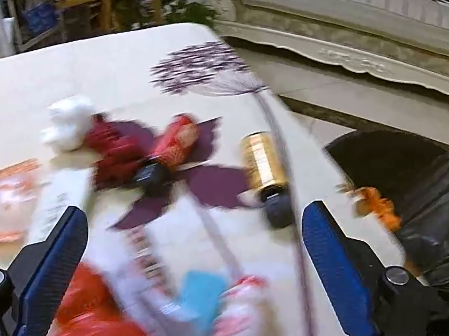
For my lab report, what is the width of the red bottle at 173,145, in centimetres? Number only. -> 2.3
